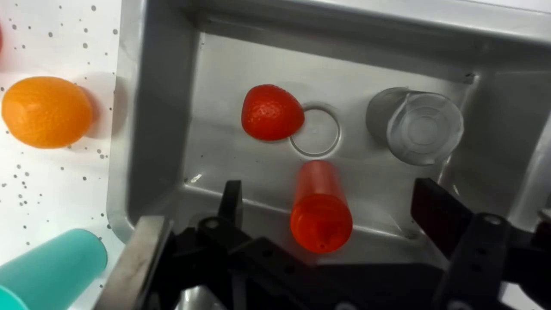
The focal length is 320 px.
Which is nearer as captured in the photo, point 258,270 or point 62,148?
point 258,270

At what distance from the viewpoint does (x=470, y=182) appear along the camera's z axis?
19.8cm

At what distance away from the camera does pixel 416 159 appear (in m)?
0.190

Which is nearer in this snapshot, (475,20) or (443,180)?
(475,20)

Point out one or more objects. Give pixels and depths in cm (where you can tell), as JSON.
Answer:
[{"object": "grey clear cup", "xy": [424, 128]}, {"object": "bottle", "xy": [320, 219], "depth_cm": 16.6}]

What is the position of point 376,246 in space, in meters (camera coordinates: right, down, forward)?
(0.078, 0.070, 0.242)

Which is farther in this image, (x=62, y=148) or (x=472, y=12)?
(x=62, y=148)

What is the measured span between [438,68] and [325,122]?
0.296ft

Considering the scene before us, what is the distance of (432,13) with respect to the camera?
16.9 centimetres

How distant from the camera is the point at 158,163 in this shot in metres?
0.236

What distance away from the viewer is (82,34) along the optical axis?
19.1 centimetres

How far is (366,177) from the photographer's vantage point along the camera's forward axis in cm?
25.7

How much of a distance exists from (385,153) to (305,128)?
0.067 m

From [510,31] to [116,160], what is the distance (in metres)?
0.239

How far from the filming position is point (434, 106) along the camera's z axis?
179 mm

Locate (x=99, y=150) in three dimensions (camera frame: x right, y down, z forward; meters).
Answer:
(-0.115, -0.003, 0.208)

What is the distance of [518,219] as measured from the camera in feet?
0.531

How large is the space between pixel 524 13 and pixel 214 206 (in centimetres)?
22.7
